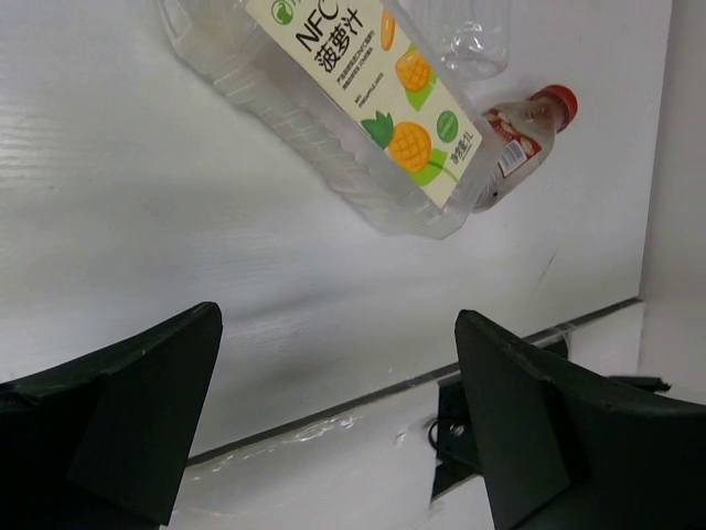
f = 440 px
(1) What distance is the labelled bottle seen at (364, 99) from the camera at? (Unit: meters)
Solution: 0.202 m
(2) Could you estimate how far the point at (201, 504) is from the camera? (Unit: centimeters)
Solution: 26.9 cm
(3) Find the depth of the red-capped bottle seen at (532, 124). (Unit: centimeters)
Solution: 34.1 cm
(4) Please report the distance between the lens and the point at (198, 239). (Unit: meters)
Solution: 0.247 m
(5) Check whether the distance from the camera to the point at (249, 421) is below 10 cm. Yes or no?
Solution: no
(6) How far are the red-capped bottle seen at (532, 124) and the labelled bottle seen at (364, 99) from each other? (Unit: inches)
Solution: 7.8 in
